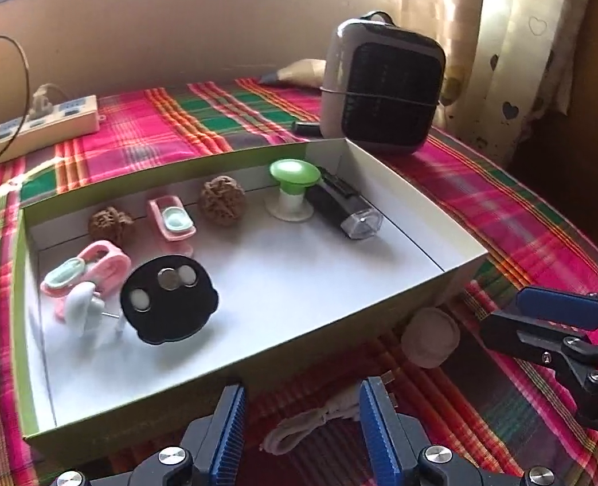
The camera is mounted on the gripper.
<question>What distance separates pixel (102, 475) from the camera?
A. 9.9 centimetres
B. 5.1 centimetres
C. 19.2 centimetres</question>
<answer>A</answer>
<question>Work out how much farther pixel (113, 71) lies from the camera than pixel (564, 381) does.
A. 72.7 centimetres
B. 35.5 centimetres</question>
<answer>B</answer>
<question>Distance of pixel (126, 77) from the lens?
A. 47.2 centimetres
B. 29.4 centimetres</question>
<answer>A</answer>
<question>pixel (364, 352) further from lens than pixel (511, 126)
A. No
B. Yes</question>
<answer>A</answer>
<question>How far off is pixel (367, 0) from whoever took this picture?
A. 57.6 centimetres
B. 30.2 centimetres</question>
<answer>A</answer>
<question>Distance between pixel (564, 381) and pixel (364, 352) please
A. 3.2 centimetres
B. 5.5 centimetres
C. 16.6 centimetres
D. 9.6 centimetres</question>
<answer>D</answer>
